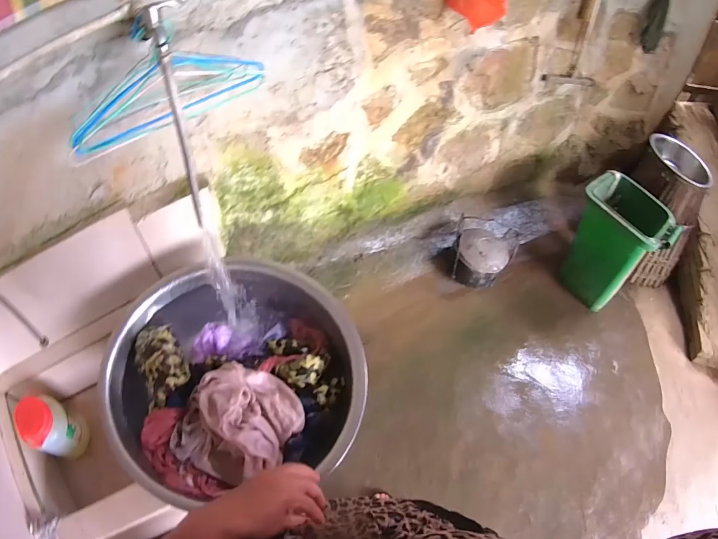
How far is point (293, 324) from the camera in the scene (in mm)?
1050

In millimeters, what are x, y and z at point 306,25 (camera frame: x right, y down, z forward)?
(-124, -614, 873)

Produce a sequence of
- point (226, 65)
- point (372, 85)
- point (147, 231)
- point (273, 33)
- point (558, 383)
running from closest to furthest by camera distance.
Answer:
1. point (226, 65)
2. point (273, 33)
3. point (147, 231)
4. point (372, 85)
5. point (558, 383)

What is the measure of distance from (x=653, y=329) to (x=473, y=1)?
6.298ft

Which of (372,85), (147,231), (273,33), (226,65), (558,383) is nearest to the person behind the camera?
(226,65)

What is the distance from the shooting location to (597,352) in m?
1.64

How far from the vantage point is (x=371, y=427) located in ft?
4.73

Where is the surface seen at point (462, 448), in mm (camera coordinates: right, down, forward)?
(407, 694, 1415)

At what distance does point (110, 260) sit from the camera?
966 mm

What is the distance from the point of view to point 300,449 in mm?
859

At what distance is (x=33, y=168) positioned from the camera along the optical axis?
70.6 cm

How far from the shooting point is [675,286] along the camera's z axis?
74.87 inches

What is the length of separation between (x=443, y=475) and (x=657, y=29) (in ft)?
7.47

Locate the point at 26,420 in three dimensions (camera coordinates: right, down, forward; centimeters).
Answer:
(-97.8, 46.8, 82.8)

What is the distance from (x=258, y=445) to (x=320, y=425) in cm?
15.6

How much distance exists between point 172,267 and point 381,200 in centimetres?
86.2

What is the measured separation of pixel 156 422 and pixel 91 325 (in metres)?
0.47

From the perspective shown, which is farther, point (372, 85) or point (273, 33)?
point (372, 85)

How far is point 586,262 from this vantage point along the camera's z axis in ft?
5.42

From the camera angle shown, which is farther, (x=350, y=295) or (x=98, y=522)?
(x=350, y=295)

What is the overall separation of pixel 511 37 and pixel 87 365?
1945mm

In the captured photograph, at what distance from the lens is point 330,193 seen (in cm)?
141.2
